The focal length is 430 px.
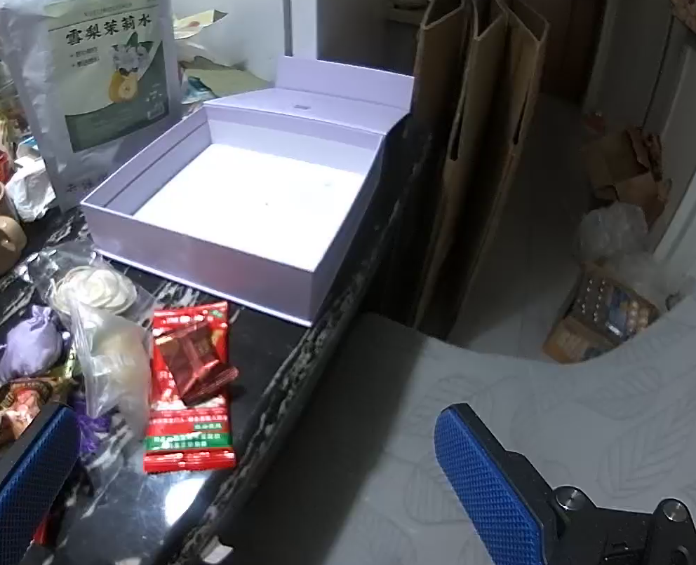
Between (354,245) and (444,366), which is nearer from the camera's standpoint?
(354,245)

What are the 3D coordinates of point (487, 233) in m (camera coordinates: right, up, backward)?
(0.297, 0.101, -0.879)

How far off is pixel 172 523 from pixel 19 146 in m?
0.45

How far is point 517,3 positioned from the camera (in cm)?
110.4

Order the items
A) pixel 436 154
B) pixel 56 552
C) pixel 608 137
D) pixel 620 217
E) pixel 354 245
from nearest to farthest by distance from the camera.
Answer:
1. pixel 56 552
2. pixel 354 245
3. pixel 436 154
4. pixel 620 217
5. pixel 608 137

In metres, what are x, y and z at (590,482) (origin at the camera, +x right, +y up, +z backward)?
(0.283, -0.216, -0.392)

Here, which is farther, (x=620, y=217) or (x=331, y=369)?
(x=620, y=217)

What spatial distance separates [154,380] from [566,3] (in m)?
3.53

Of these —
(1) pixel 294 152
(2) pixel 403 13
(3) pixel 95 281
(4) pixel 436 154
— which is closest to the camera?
(3) pixel 95 281

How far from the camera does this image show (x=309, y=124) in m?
0.45

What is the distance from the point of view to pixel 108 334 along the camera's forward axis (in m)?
0.25

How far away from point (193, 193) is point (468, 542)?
0.51 meters

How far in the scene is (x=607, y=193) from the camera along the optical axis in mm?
1515

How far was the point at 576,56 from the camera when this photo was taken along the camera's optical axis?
2676mm

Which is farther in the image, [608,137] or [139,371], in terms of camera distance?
[608,137]

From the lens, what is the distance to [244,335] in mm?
318

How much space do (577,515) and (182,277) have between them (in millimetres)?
334

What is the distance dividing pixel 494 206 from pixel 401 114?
0.35m

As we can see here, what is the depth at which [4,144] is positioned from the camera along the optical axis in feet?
1.24

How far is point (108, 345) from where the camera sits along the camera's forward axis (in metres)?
0.24

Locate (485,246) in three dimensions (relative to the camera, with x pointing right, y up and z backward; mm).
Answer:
(300, 76, -906)

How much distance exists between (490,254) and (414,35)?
2.637 feet

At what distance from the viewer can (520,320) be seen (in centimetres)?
132.9
